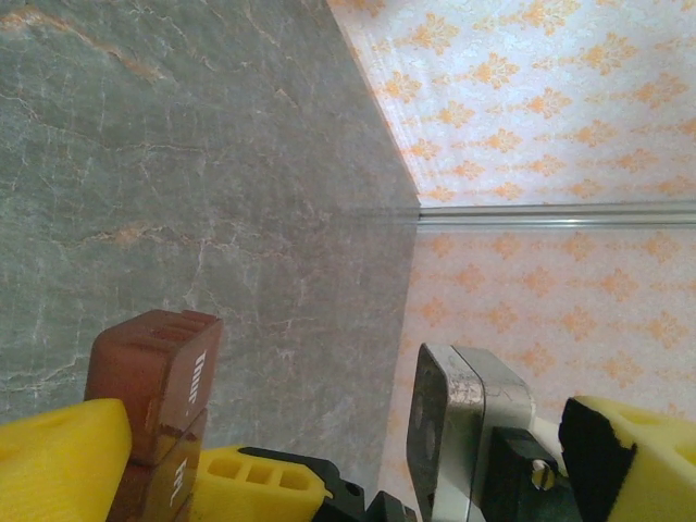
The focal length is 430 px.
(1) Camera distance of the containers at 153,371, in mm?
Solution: ~92 mm.
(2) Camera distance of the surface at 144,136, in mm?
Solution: ~260 mm.
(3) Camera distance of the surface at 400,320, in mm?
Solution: ~743 mm.
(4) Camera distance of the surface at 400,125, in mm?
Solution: ~672 mm.
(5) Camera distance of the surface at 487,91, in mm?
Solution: ~577 mm.
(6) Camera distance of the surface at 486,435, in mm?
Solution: ~105 mm.
